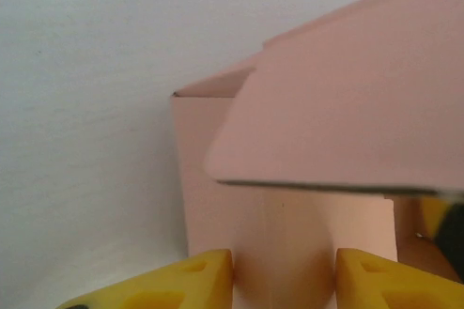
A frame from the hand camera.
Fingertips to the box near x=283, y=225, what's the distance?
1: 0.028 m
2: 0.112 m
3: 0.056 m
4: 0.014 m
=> 4
